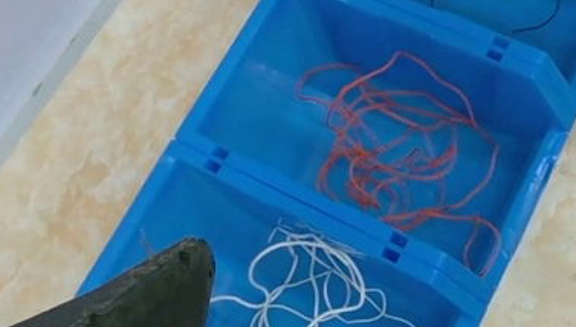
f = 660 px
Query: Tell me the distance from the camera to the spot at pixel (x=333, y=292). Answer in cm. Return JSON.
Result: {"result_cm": 51.3}
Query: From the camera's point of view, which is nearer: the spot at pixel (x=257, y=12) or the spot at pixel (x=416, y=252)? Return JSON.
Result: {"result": "spot at pixel (x=416, y=252)"}
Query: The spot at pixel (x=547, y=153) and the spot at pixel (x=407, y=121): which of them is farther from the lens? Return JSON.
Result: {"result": "spot at pixel (x=407, y=121)"}
